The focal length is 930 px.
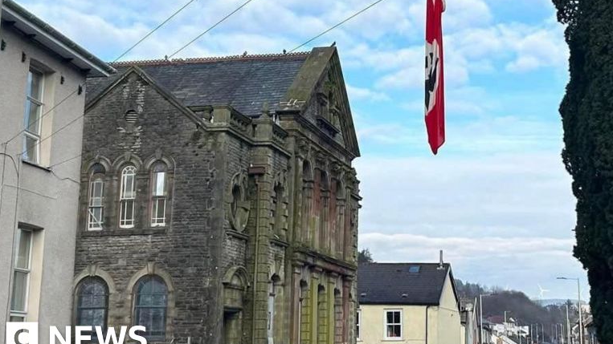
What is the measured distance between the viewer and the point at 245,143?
30.0 meters

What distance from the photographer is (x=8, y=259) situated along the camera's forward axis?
1630cm

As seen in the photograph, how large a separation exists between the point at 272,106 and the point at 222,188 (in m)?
5.49

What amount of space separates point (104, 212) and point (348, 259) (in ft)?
41.0

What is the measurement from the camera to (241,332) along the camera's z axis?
29255 mm

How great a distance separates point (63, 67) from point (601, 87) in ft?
36.1

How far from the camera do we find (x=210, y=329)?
27.4 meters

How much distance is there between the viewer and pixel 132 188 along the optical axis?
29557 mm

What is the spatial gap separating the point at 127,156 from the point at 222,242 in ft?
14.4

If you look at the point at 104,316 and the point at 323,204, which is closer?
the point at 104,316

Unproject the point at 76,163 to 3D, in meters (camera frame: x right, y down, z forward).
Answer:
(-4.54, -0.16, 18.47)

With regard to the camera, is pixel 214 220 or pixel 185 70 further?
pixel 185 70

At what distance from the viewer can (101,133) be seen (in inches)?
1184

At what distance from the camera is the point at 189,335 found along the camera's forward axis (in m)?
27.7

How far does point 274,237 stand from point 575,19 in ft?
42.7

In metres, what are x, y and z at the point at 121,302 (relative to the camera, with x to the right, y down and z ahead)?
(-5.68, 4.03, 28.79)

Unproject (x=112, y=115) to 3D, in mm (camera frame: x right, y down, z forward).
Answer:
(-6261, -1838, 30045)

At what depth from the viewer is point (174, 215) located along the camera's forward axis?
28.7m

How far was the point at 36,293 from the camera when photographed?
17184mm

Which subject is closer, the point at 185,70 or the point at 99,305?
the point at 99,305

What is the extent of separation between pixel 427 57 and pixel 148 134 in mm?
15259
